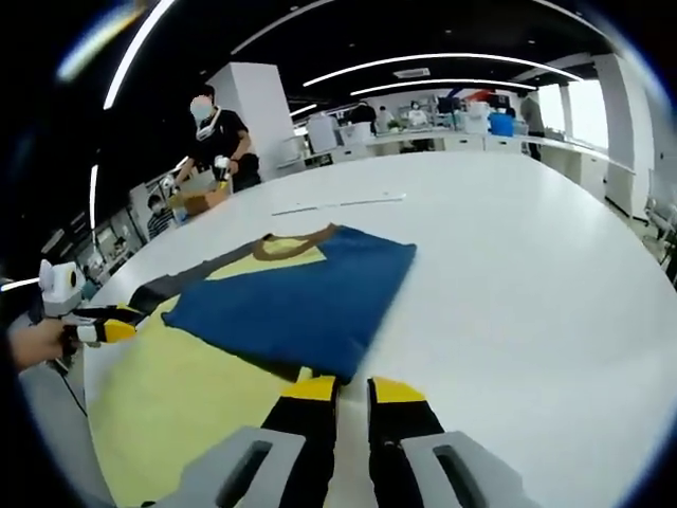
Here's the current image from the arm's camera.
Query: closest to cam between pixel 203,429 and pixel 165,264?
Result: Pixel 203,429 is the nearer one.
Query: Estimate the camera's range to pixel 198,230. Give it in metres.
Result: I'd say 0.65 meters.
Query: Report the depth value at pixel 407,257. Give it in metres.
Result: Estimated at 0.20 meters.
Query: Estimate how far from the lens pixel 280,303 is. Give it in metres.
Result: The depth is 0.19 meters.
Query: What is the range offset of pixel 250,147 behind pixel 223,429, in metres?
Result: My estimate is 1.11 meters.
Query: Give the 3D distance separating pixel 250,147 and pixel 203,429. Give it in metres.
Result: About 1.56 meters, straight-line.
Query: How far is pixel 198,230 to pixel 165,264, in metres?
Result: Around 0.23 meters, point to point.
